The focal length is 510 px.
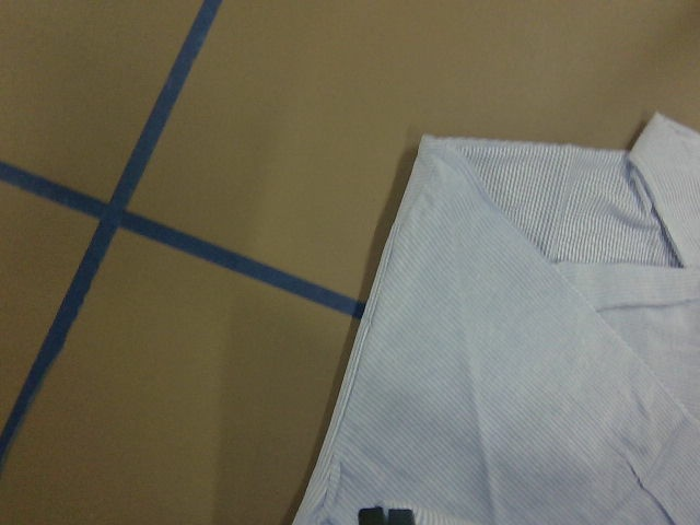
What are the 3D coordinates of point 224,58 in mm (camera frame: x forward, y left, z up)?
(306, 76, 125)

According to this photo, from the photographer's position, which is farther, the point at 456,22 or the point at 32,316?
the point at 456,22

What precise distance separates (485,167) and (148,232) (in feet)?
0.68

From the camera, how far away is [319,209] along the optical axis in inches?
11.91

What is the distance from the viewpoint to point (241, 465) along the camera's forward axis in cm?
27.2

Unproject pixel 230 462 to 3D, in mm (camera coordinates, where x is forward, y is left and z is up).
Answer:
(271, 64, -105)

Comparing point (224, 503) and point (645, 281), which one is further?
point (645, 281)

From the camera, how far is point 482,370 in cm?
30.2

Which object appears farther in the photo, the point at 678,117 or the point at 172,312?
the point at 678,117

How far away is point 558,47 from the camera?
354 mm

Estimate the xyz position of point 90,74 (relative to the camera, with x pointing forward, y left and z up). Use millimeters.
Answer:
(288, 148, 108)

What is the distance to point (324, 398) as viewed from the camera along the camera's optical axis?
0.28 metres

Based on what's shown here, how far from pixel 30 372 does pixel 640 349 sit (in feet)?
1.17

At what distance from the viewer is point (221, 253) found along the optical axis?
0.943ft

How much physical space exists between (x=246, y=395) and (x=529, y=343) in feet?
0.56

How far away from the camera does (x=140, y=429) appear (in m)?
0.27

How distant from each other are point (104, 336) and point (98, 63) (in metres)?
0.15

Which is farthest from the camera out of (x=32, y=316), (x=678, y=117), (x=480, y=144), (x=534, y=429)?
(x=678, y=117)

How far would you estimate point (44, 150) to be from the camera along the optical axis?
0.28 metres

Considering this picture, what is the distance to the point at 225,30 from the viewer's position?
1.013 feet

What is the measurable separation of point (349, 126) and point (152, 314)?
0.16 m

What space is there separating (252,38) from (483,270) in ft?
0.66

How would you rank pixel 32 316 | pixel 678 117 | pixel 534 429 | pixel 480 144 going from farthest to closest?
pixel 678 117 → pixel 480 144 → pixel 534 429 → pixel 32 316
